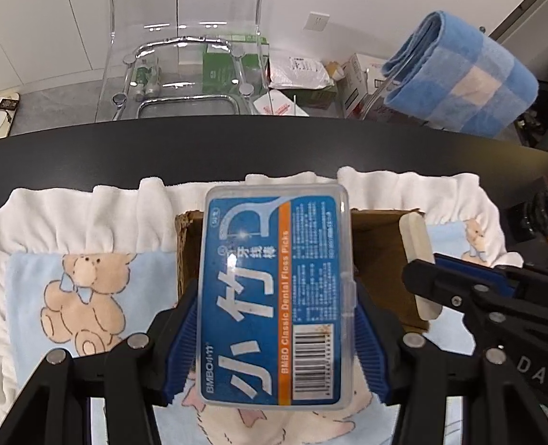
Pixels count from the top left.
nearer of the spot at (268, 144) and the spot at (37, 98) ... spot at (268, 144)
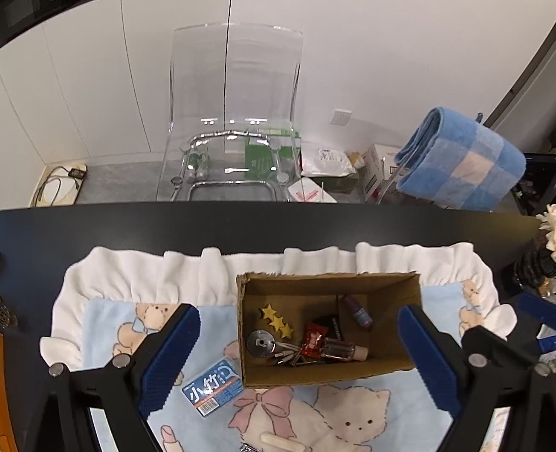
nearer of the spot at (238, 161) and the spot at (385, 142) ... spot at (238, 161)
